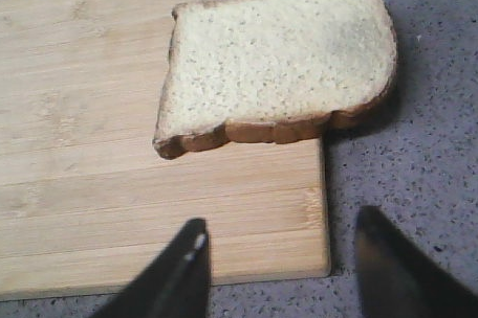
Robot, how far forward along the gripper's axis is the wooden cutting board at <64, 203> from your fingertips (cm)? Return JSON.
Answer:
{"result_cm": 15.7}
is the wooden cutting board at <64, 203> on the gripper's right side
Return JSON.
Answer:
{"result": false}
